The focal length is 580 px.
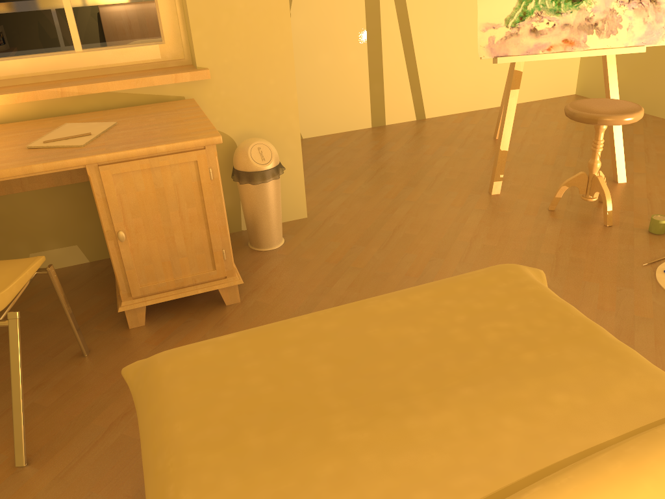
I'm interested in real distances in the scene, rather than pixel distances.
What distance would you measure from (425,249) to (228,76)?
1.22 metres

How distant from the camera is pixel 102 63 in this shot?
8.48 feet

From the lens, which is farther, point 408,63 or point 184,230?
point 408,63

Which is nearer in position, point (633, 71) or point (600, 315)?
point (600, 315)

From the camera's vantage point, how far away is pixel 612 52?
119 inches

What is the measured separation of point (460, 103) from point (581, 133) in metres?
1.04

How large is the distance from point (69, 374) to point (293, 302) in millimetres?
874

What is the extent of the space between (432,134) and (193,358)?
3321 millimetres

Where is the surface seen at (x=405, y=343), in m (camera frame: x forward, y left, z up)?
(1.42, -0.18, -0.23)

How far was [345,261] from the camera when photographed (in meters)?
2.68

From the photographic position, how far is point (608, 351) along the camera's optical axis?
1.34 m

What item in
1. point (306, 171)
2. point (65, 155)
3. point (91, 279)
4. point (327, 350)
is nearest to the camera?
point (327, 350)

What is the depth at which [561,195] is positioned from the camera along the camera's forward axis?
2987 millimetres

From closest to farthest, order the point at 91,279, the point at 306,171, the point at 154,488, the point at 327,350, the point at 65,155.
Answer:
1. the point at 154,488
2. the point at 327,350
3. the point at 65,155
4. the point at 91,279
5. the point at 306,171

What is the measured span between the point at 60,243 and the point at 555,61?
166 inches

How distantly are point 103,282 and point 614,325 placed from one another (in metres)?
2.15

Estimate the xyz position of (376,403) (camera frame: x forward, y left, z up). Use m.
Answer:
(1.24, -0.09, -0.33)

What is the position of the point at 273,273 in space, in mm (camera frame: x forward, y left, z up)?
(2619, 270, -108)

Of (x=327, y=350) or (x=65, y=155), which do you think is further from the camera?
(x=65, y=155)

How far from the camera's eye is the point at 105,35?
257 cm

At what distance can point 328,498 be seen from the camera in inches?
40.6

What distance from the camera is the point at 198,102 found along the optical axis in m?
2.68

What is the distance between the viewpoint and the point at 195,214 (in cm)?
218
